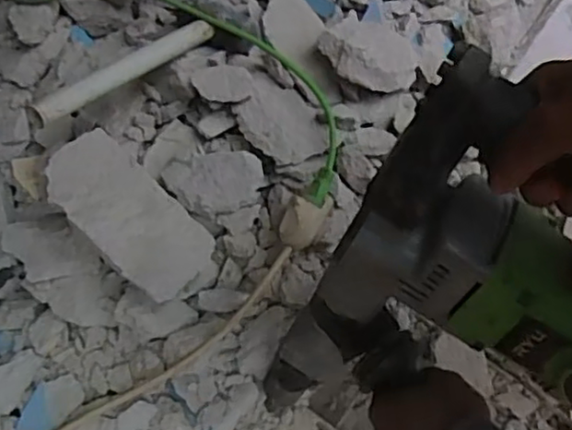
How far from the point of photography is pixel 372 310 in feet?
1.821

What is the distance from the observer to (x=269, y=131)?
76.8 cm

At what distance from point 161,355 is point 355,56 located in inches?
15.48

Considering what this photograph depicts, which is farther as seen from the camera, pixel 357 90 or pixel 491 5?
pixel 491 5

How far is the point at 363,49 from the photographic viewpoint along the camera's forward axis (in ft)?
2.468

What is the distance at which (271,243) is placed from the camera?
2.502 feet

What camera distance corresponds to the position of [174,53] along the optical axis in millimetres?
759

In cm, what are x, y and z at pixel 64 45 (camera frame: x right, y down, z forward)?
(-28.3, -21.6, 86.3)

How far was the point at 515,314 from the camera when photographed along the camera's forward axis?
17.41 inches

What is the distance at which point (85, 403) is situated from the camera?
2.450 ft

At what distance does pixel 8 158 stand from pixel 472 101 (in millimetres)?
636

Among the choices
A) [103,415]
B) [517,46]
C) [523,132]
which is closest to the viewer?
[523,132]

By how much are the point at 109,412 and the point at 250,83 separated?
0.395m

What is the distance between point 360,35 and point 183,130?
240 millimetres

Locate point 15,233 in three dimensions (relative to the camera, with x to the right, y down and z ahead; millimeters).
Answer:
(-313, 22, 792)

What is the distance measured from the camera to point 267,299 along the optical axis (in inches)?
29.50

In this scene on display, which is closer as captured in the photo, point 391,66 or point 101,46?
point 391,66

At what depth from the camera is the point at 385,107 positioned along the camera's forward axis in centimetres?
79.3

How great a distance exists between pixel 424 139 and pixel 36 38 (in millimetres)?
620

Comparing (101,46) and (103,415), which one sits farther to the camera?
(101,46)

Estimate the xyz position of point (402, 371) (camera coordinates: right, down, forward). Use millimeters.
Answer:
(95, 127, 538)

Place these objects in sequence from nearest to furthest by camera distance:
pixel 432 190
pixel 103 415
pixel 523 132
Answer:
pixel 523 132 < pixel 432 190 < pixel 103 415

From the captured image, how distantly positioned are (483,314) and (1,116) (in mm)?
672
